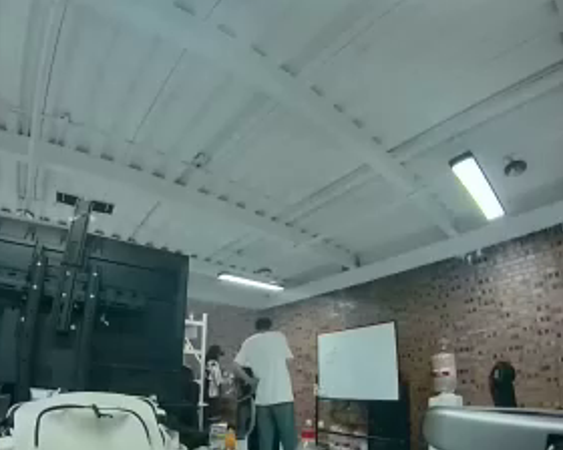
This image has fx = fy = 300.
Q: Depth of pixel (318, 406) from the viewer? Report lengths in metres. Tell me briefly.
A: Along the camera's viewing axis, pixel (318, 406) is 4.106 metres out.
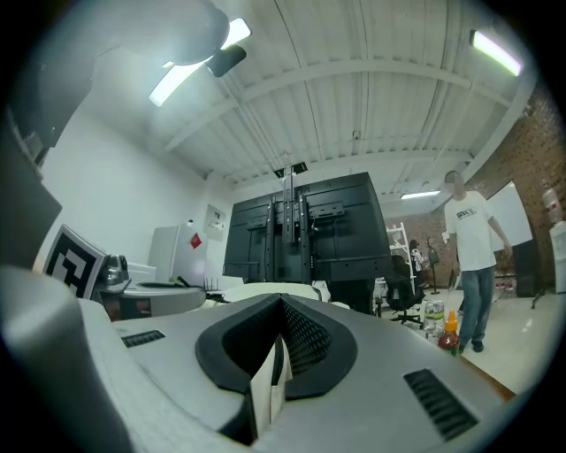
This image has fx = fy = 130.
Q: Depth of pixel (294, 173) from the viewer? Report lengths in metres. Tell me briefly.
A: Along the camera's viewing axis, pixel (294, 173) is 0.953 metres out.
